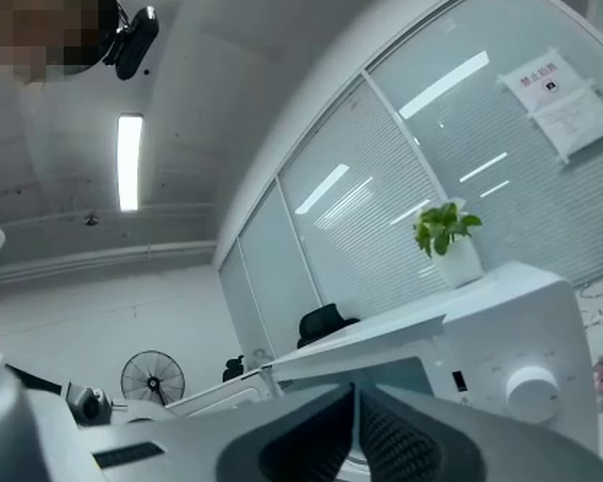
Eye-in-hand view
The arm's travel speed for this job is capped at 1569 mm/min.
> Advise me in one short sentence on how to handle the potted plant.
Grip it gently by the pot rather than the leaves, and keep it upright.
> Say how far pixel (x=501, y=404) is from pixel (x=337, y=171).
Just about 145 cm.
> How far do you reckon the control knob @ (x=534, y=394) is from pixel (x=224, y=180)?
327 cm or so.
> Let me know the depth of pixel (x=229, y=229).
289 cm, roughly.
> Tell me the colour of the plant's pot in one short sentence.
The plant's pot is white.
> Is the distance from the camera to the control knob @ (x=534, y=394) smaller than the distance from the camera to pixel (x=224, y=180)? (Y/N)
Y
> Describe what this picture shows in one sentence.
A tilted, wide-angle view from behind a dark gripper shows a white appliance with a round knob and a potted plant on top, in a room with glass partitions, blinds, ceiling lights and a fan by the far wall.
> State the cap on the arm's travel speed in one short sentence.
The arm's travel speed is capped at 1569 mm/min.
